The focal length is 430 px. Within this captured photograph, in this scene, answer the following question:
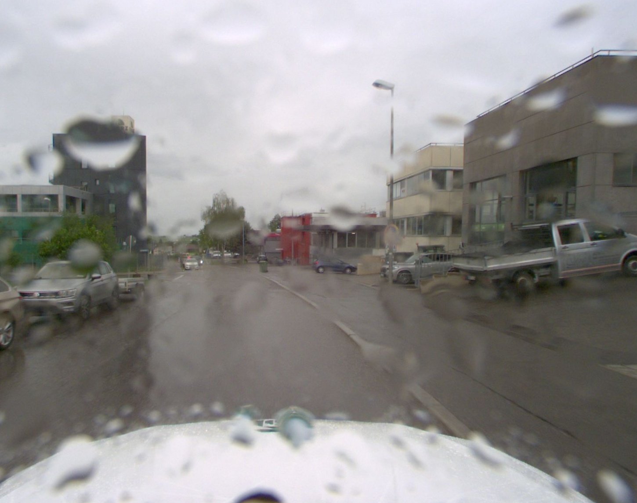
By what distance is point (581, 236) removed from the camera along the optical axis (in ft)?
45.4

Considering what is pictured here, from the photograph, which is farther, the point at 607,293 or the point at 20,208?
the point at 20,208

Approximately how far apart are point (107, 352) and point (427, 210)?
93.4 ft

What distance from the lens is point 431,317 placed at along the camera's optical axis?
10.7m

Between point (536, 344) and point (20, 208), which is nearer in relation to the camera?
point (536, 344)

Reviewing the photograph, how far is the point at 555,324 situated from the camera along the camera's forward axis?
9.07 metres

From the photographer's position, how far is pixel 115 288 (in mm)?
13277

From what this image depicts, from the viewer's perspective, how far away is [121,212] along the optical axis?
64.7m

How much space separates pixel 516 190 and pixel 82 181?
210 feet

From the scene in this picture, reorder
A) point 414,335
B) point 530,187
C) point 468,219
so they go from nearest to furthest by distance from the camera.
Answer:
1. point 414,335
2. point 530,187
3. point 468,219

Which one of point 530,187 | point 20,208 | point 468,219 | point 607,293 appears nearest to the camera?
point 607,293

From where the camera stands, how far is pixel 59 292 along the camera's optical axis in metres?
9.95

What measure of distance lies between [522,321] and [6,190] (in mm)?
63656

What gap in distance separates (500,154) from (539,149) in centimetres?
309

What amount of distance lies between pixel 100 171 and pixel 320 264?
45.5 meters

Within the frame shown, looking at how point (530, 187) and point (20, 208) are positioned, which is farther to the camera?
point (20, 208)

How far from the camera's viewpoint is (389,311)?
1204 centimetres

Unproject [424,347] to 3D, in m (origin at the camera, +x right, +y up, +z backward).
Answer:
(1.66, -1.54, -7.19)

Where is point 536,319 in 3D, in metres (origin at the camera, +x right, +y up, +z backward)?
(4.56, -1.44, -9.75)

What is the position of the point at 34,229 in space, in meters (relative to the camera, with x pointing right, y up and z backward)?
(-38.31, 2.99, -53.01)

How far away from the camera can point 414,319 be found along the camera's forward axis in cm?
1038

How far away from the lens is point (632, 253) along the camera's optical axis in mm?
14120

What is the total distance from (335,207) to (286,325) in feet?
220
